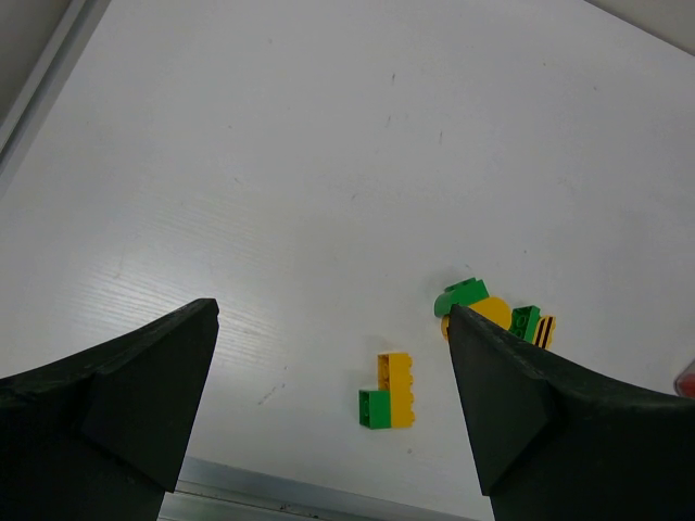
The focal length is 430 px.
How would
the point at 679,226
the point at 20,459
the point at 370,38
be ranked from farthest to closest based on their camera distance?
the point at 679,226 → the point at 370,38 → the point at 20,459

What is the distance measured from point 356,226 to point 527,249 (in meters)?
0.200

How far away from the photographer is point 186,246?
0.382 metres

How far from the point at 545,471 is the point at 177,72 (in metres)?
0.456

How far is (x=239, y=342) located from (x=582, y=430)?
13.43 inches

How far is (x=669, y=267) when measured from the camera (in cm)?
53.0

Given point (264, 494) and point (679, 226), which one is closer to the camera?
point (264, 494)

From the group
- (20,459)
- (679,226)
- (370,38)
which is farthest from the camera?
(679,226)

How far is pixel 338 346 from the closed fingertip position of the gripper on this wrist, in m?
0.256

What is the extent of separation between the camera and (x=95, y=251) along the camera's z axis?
1.187 feet

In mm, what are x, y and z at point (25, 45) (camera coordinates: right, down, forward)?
(-298, -203, 390)

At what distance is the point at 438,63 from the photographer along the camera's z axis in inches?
19.83

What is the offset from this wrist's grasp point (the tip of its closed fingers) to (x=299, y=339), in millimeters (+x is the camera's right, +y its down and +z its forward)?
(-38, 52, 241)

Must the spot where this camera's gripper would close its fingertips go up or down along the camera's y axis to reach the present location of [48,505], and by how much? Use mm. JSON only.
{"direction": "down", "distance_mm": 24}

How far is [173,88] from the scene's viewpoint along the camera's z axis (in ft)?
1.350

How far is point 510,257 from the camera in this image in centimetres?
47.0

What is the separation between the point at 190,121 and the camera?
40.9cm

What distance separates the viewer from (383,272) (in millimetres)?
426

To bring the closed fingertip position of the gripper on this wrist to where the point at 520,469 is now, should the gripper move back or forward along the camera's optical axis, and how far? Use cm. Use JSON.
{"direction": "back", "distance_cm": 6.2}

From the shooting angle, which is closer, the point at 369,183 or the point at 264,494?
the point at 264,494

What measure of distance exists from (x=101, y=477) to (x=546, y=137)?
22.30 inches

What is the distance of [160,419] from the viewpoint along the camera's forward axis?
0.106 meters

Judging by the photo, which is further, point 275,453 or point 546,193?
point 546,193

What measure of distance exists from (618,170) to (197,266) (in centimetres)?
52.4

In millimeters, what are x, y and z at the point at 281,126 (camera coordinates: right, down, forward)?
(-67, -140, 433)

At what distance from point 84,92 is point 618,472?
1.547 ft

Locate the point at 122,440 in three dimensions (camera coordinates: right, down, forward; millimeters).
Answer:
(-47, 37, 89)
